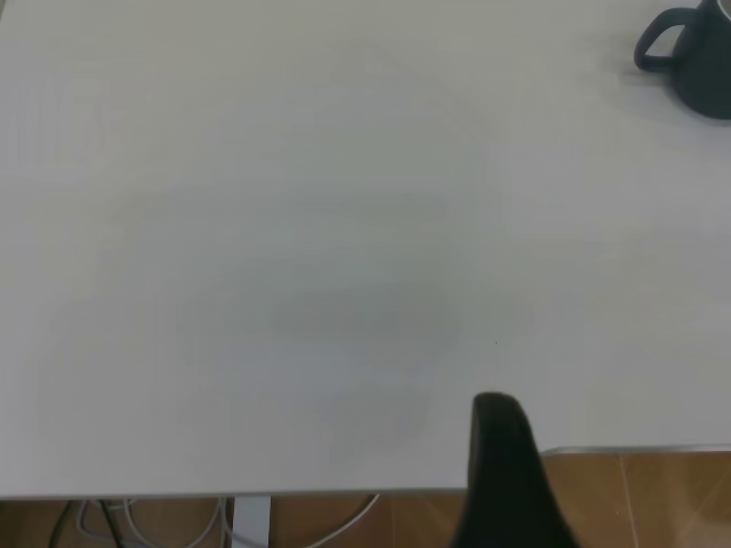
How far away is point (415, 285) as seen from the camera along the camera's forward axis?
0.512 m

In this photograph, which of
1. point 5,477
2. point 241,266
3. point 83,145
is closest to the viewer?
point 5,477

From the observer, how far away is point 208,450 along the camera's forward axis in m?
0.459

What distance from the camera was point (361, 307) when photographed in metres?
0.504

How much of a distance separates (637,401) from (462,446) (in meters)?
0.123

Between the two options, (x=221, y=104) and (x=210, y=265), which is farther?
(x=221, y=104)

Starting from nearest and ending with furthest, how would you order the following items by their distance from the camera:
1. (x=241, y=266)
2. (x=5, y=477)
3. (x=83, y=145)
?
(x=5, y=477) < (x=241, y=266) < (x=83, y=145)

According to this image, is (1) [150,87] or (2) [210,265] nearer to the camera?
(2) [210,265]

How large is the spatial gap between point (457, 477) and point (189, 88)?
387 mm

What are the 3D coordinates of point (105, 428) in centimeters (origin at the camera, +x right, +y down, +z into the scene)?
(-17.7, 9.7, 46.7)

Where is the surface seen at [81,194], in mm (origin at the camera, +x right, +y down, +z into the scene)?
(-227, -68, 549)

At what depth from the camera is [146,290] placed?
0.511 metres

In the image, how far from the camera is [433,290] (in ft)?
1.674

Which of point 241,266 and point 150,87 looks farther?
point 150,87

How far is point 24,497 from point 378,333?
251 millimetres

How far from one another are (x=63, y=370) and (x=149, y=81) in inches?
10.23

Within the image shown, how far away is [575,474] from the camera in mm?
541

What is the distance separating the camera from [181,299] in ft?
1.666

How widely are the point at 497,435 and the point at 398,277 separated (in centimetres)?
40.9

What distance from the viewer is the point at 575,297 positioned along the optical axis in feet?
1.665

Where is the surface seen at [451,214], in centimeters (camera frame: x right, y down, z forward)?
(6.1, -5.3, 54.0)

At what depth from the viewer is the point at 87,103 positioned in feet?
1.933

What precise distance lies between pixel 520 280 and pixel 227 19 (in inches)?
13.98
